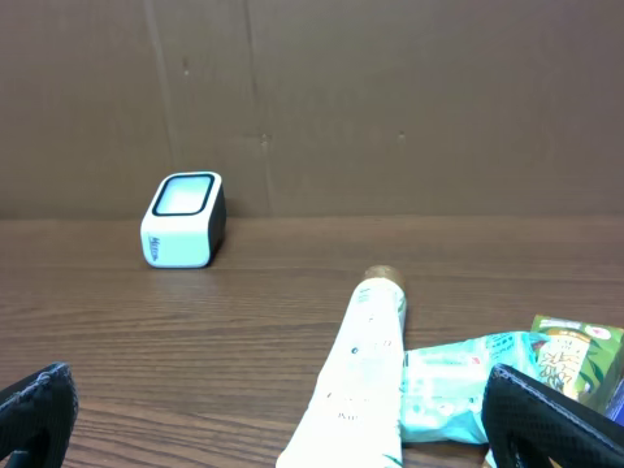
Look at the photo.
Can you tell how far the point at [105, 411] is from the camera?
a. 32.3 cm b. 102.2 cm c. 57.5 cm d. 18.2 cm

a

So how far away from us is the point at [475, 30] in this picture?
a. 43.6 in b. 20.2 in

b

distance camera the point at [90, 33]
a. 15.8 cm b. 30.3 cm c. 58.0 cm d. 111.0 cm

c

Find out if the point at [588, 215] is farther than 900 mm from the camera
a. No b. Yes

a

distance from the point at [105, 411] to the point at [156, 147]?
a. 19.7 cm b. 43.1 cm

b

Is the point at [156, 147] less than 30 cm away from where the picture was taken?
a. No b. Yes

a

